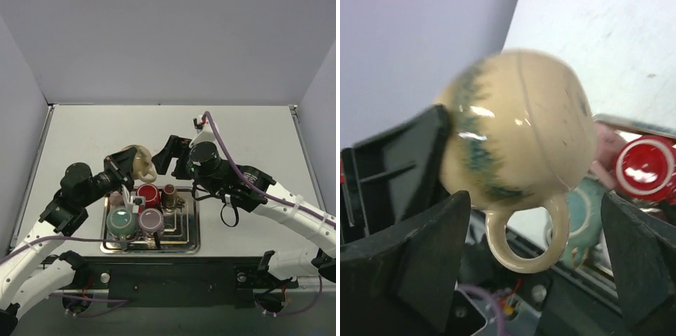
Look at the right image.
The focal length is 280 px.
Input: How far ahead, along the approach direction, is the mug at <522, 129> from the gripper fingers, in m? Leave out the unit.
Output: 0.022
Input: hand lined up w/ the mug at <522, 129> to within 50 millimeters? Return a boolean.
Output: True
